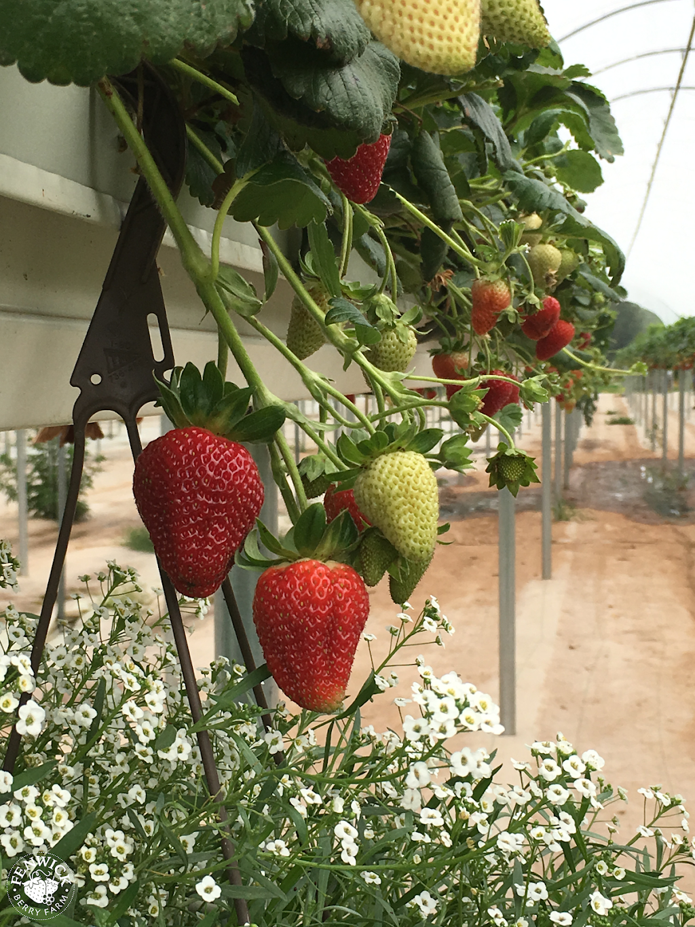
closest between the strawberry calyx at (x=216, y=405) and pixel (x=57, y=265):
The strawberry calyx at (x=216, y=405).
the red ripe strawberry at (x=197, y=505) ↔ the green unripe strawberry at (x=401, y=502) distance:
66 millimetres.
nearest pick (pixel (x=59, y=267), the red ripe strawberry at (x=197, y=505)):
The red ripe strawberry at (x=197, y=505).
